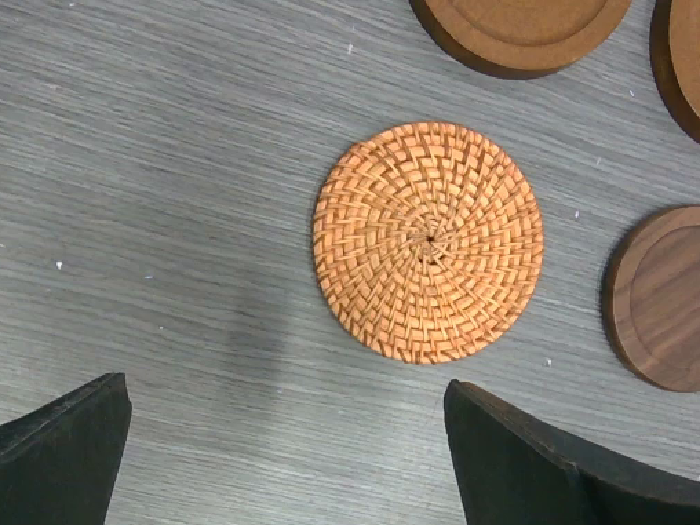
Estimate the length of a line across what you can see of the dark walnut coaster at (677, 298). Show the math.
Physical size ~ 8.6 cm
Opposite edges: (668, 208), (668, 390)
Size in the image = 390 - 208 = 182 px
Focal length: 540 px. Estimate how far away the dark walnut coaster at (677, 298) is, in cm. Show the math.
Depth = focal length * physical size / size in the image = 540 * 8.6 / 182 = 25.5 cm
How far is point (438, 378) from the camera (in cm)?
24.8
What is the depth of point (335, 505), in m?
0.245
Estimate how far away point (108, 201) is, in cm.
22.5
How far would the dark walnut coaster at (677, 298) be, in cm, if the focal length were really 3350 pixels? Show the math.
Depth = focal length * physical size / size in the image = 3350 * 8.6 / 182 = 158.3 cm
